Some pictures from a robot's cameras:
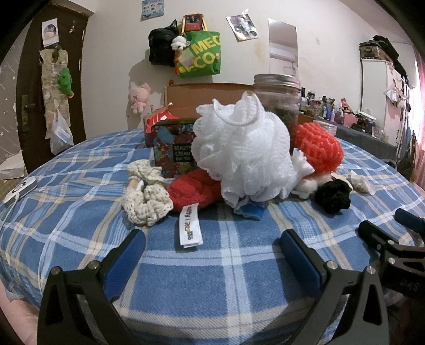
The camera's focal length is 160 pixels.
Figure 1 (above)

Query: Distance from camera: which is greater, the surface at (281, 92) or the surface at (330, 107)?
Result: surface at (330, 107)
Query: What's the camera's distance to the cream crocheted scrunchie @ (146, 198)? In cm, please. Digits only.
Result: 12.5
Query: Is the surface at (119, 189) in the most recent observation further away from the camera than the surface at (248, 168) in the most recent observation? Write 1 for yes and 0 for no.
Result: 1
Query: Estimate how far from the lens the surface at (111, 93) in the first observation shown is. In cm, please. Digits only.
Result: 107.4
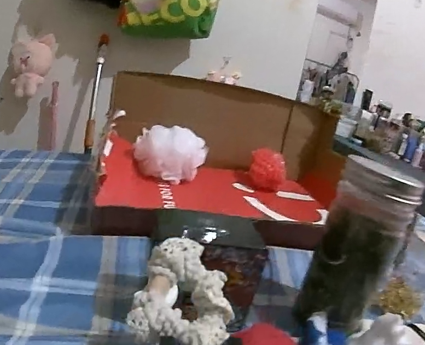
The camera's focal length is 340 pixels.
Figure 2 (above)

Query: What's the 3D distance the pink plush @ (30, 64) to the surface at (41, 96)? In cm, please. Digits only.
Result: 17.5
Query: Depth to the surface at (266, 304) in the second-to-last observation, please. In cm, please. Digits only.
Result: 6.8
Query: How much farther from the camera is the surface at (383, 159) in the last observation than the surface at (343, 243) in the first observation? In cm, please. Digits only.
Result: 102.5
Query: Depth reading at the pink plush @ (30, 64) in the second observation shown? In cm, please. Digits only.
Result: 107.3
